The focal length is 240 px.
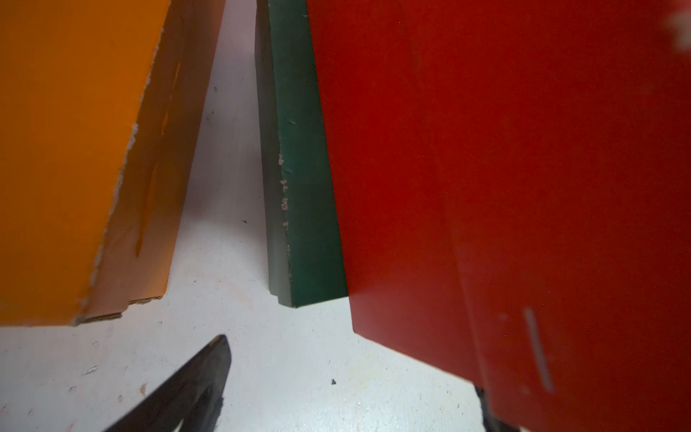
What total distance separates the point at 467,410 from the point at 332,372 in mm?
173

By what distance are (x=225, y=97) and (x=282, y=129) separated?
0.159 m

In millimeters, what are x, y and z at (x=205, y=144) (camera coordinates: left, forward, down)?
(133, 227, -60)

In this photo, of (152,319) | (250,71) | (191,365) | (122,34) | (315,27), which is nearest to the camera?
(191,365)

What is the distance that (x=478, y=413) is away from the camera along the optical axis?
27.8 cm

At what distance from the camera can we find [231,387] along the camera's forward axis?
0.632 ft

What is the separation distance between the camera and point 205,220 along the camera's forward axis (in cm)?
21.3

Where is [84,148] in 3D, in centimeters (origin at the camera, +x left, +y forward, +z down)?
(10.5, 9.7, -2.4)

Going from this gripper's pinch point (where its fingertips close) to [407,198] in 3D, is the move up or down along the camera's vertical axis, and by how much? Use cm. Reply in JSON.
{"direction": "up", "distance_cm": 5.5}

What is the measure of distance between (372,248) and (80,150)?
0.403 ft

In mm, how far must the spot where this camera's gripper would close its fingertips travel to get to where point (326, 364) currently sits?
154

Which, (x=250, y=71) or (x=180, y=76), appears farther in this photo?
(x=250, y=71)

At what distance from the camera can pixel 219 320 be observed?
0.655ft

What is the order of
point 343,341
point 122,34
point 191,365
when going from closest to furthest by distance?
point 191,365, point 122,34, point 343,341

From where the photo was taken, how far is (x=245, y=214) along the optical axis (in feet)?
0.745

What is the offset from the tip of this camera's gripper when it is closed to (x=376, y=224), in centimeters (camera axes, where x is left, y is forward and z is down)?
(-1.2, 0.2, -4.6)

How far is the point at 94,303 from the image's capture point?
0.091 meters

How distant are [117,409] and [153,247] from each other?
115 millimetres

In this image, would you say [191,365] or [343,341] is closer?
[191,365]

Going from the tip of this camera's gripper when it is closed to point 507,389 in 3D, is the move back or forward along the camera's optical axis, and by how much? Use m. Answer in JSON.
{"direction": "back", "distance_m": 0.041}

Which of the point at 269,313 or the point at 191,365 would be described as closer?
the point at 191,365

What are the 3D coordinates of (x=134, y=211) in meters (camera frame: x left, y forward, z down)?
(0.100, 0.115, -0.001)

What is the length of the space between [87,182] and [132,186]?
1.5 centimetres

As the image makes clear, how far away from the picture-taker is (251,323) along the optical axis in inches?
8.20

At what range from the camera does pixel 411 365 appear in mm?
258

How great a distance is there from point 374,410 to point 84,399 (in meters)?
0.222

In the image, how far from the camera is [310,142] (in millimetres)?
136
